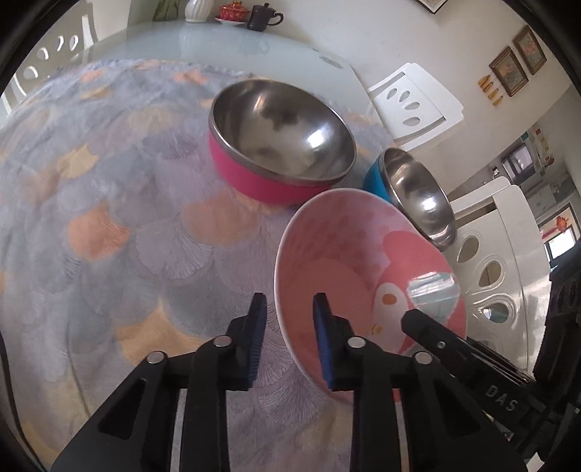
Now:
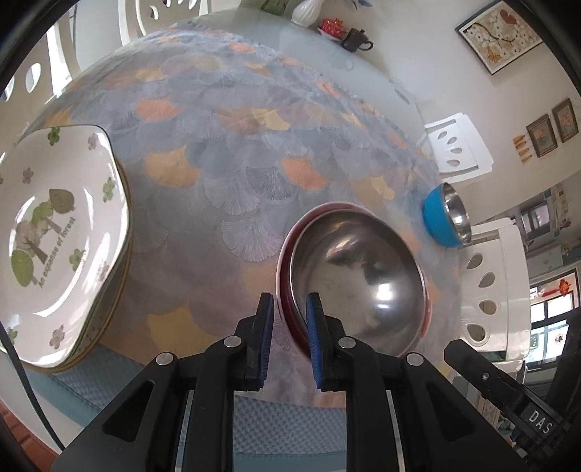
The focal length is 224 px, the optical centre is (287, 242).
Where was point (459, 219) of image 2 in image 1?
[431, 202]
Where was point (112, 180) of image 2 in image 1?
out of view
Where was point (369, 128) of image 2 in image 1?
hidden
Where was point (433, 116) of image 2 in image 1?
[376, 75]
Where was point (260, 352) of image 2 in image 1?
on the gripper
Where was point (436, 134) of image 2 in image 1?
[384, 95]
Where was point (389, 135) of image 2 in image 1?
hidden
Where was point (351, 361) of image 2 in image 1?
on the gripper
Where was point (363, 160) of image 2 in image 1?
hidden
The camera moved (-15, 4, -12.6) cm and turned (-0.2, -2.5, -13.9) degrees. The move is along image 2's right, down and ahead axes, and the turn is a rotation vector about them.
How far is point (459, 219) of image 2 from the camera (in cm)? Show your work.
Same point in image 1: (431, 202)
Lens distortion: too large to triangulate
Depth ≈ 33.8 cm
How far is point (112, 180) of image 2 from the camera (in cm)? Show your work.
Same point in image 1: out of view, so can't triangulate
Depth ≈ 11.5 cm
